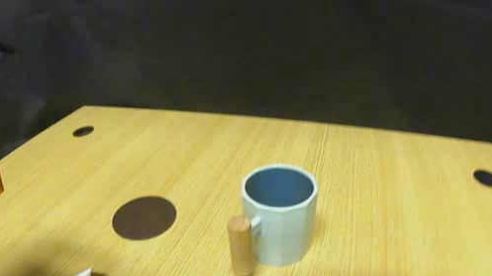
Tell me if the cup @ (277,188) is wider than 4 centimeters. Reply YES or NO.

YES

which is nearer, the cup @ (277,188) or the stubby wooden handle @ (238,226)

The stubby wooden handle

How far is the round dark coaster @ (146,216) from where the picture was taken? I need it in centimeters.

40.9 centimeters

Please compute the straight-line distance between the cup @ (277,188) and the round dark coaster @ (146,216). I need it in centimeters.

18.6 centimeters

